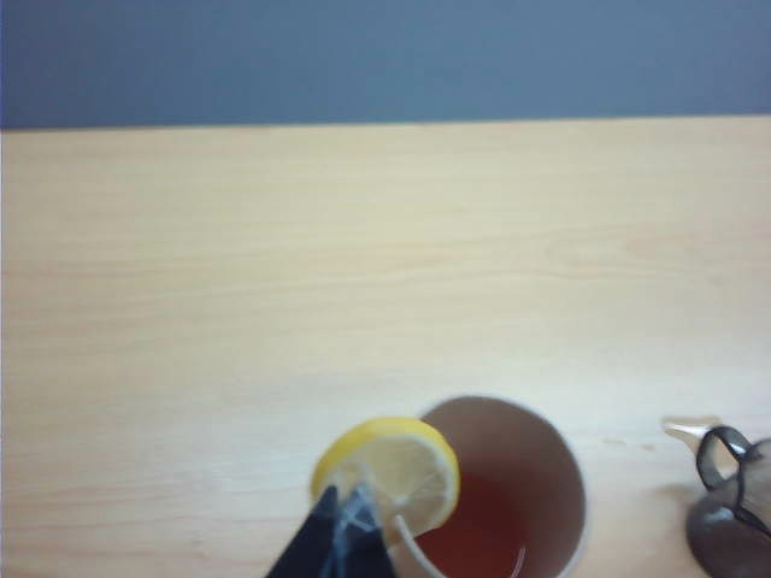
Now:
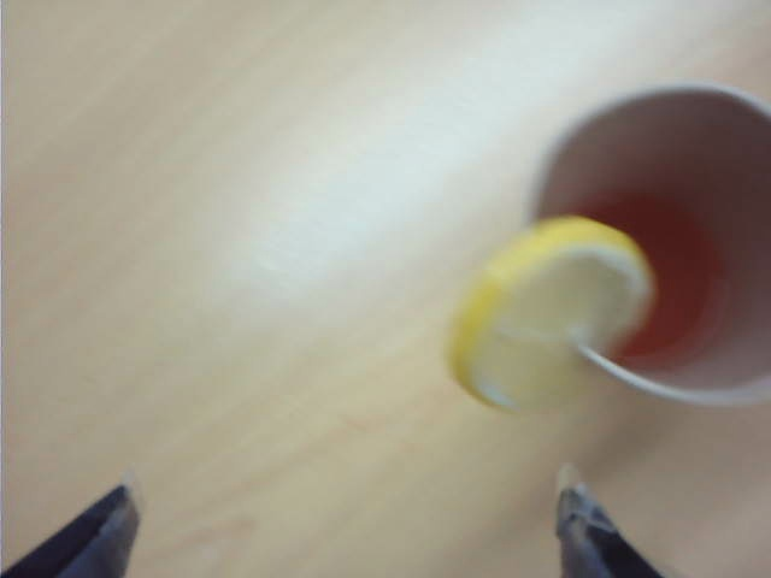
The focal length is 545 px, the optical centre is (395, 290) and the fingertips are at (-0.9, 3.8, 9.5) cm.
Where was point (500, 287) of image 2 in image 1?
[369, 432]
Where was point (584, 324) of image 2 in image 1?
[408, 500]
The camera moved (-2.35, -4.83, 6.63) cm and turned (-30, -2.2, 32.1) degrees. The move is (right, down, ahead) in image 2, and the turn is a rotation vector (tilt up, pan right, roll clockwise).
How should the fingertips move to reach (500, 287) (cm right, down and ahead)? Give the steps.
Match in image 1: (369, 432)
Lens distortion: small
With the camera's turn undone = (369, 432) rotated by (30, 2.2, -32.1) degrees = (389, 141)
Shift in y = 141 - 287 = -146 px
Pixels from centre = 141 - 290 = -149 px
Depth = (focal length · move down - pixels from centre · move ahead) / shift = (545 · (-4.83) - (-149) · 6.63) / (-146) = (-2632.35 - (-987.87)) / (-146) = -1644.48 / (-146) = 11.3 cm
Right of the camera = (x - centre x) · depth / focal length = (500 - 395) · 11.3 / 545 = 2.2 cm
Down from the camera = (y - centre y) · depth / focal length = (287 - 290) · 11.3 / 545 = -0.1 cm
Offset = (right, down, depth) - fingertips = (2.2, -0.1, 11.3) - (-0.9, 3.8, 9.5) = (3.1, -3.9, 1.8) cm
Between the fingers? no
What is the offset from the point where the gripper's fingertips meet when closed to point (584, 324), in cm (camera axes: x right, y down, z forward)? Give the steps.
Match in image 1: (408, 500)
Lens distortion: small
With the camera's turn undone = (408, 500) rotated by (30, 2.2, -32.1) degrees = (455, 176)
Shift in y = 176 - 324 = -148 px
Pixels from centre = 176 - 290 = -114 px
Depth = (focal length · move down - pixels from centre · move ahead) / shift = (545 · (-4.83) - (-114) · 6.63) / (-148) = (-2632.35 - (-755.82)) / (-148) = -1876.53 / (-148) = 12.7 cm
Right of the camera = (x - centre x) · depth / focal length = (584 - 395) · 12.7 / 545 = 4.4 cm
Down from the camera = (y - centre y) · depth / focal length = (324 - 290) · 12.7 / 545 = 0.8 cm
Offset = (right, down, depth) - fingertips = (4.4, 0.8, 12.7) - (-0.9, 3.8, 9.5) = (5.3, -3.0, 3.2) cm
Between the fingers? no
